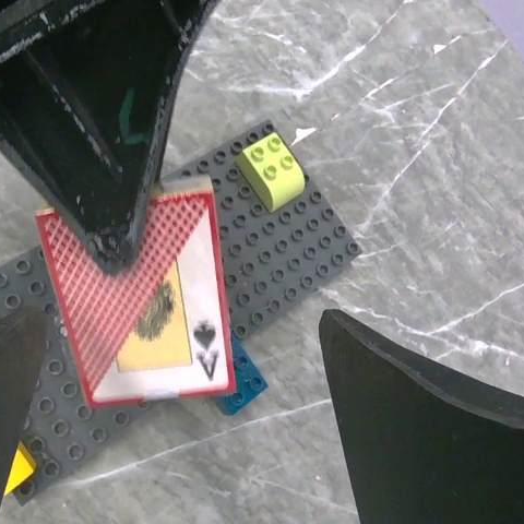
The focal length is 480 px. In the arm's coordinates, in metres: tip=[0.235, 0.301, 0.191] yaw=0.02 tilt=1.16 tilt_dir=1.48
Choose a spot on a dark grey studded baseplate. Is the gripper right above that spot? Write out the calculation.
Dark grey studded baseplate: at (290, 248)
Going straight down, the gripper lands at: (158, 335)
Error right in the picture ≈ 0.115 m
Error up in the picture ≈ 0.081 m
Picture right, in the arm's axes = (cos(yaw), sin(yaw)) = (cos(0.02), sin(0.02)) = (1.000, 0.020)
Picture up, in the arm's axes = (-sin(yaw), cos(yaw)) = (-0.020, 1.000)
Move = error right × picture right + error up × picture up = 0.115 × (1.000, 0.020) + 0.081 × (-0.020, 1.000) = (0.113, 0.083) m
Goal = tip + move = (0.235, 0.301) + (0.113, 0.083) = (0.348, 0.384) m
Length of the move = √(0.113² + 0.083²) = 0.140 m
Lined up (within 0.02 m)? 0.140 ≥ 0.02, so no
